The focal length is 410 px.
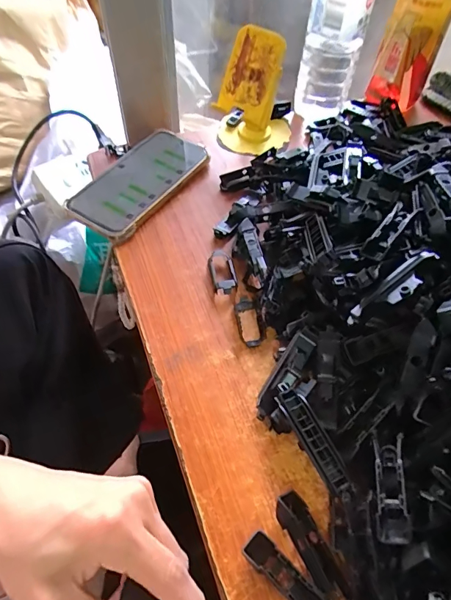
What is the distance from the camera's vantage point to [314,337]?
33.2 centimetres

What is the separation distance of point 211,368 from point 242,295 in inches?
3.20

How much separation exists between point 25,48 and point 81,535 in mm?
666

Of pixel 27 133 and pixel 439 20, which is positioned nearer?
pixel 439 20

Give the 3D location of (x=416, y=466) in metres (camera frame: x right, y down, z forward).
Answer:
(0.119, 0.104, 0.259)

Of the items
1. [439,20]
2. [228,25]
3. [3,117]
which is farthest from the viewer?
[3,117]

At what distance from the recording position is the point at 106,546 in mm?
187

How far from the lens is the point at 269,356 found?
351mm

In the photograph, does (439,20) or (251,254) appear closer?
(251,254)

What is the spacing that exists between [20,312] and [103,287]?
9.12 inches

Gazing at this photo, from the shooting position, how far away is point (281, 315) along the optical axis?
369 millimetres

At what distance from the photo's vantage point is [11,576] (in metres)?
0.19

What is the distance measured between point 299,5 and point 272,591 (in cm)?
64.4

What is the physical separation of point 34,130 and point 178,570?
61.5cm

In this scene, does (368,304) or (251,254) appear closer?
(368,304)

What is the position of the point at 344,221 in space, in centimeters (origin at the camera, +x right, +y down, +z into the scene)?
(10.1, -6.6, 34.9)

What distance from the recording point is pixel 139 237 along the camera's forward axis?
1.403 feet

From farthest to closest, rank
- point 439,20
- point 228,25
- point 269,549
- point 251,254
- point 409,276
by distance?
1. point 228,25
2. point 439,20
3. point 251,254
4. point 409,276
5. point 269,549

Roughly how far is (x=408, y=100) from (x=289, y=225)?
0.33 m

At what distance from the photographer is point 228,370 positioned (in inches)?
13.50

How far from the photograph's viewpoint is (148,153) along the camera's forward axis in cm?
48.7

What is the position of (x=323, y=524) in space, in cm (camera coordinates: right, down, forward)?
(6.6, 15.1, 27.9)

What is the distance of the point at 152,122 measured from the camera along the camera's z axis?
551 millimetres
